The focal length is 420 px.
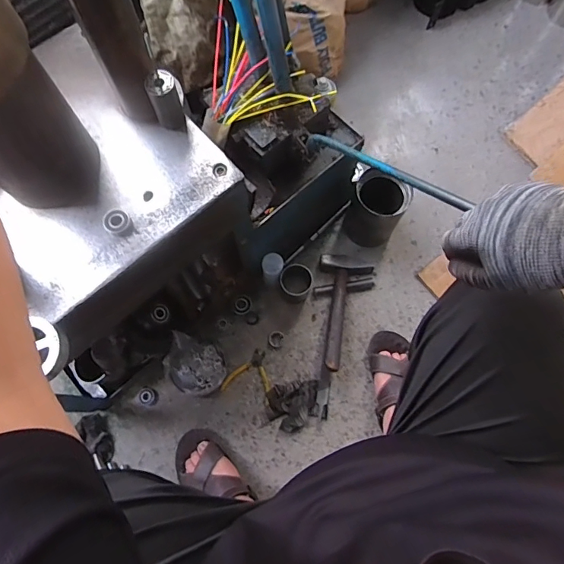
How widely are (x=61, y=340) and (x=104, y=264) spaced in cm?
10.8

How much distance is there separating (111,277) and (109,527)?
39.0cm

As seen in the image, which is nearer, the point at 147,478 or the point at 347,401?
the point at 147,478

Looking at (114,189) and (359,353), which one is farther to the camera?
(359,353)

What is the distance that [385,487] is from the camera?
0.406m

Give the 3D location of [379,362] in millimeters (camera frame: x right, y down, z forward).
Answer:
(212, 174, 921)

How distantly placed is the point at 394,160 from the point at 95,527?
1078 mm

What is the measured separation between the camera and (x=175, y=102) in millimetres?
574

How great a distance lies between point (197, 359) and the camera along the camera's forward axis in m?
0.897

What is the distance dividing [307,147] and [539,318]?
0.423 metres

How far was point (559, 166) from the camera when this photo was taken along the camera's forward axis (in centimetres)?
104.6

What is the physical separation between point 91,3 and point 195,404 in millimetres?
731

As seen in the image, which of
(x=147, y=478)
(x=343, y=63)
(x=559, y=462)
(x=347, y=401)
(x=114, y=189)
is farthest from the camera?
(x=343, y=63)

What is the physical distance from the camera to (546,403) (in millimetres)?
485

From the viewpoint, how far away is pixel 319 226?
1014 millimetres

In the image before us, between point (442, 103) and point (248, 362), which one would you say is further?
point (442, 103)

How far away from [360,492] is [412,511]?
74 millimetres

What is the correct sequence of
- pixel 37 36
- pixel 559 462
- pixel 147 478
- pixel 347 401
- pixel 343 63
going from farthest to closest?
1. pixel 343 63
2. pixel 347 401
3. pixel 37 36
4. pixel 147 478
5. pixel 559 462

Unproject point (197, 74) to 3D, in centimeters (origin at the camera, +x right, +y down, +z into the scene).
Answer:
(-14.6, -35.7, 73.1)

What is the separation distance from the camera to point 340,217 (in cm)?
104.3

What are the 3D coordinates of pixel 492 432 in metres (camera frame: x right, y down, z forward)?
(0.241, 0.172, 0.486)

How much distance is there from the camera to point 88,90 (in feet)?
2.036

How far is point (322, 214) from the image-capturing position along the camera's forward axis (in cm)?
100.6
